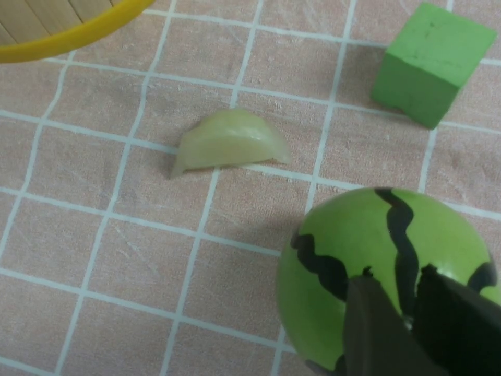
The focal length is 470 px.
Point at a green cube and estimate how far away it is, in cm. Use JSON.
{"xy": [431, 62], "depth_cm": 20.0}
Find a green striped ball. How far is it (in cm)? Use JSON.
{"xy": [361, 245], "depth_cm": 15.1}
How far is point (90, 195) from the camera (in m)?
0.244
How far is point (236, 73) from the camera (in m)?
0.252
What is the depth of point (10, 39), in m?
0.253
